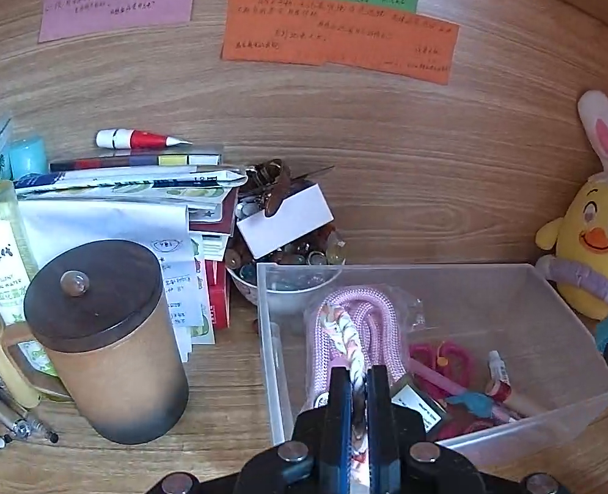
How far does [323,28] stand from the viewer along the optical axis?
286 mm

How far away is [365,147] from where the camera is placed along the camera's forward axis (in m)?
0.352

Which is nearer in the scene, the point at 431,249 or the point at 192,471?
the point at 192,471

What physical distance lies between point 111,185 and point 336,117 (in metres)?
0.204

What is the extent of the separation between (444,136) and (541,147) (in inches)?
5.30

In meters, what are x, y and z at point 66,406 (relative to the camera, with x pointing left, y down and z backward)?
(0.195, 0.117, -0.235)

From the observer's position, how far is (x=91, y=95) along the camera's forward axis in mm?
283

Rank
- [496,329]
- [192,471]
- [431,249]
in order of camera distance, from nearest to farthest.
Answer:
[192,471]
[496,329]
[431,249]

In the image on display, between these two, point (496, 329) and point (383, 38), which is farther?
point (496, 329)

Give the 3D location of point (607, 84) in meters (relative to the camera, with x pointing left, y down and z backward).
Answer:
(-0.359, -0.217, -0.319)

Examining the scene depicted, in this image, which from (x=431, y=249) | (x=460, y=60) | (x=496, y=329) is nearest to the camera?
(x=460, y=60)

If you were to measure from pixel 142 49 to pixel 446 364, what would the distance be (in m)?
0.376

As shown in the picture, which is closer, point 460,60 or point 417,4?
point 417,4

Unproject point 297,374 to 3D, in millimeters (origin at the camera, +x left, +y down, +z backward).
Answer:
(6, 100, -285)

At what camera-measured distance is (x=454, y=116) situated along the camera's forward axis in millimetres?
342

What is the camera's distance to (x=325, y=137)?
1.124 ft

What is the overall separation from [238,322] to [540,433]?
262 mm

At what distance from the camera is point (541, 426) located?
17.6 centimetres

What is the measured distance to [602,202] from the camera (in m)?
0.322

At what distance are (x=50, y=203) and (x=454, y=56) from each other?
13.83 inches

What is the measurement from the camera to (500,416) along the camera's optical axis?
0.746 feet

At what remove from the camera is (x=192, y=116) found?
1.027 feet

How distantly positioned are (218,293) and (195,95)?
17.2cm
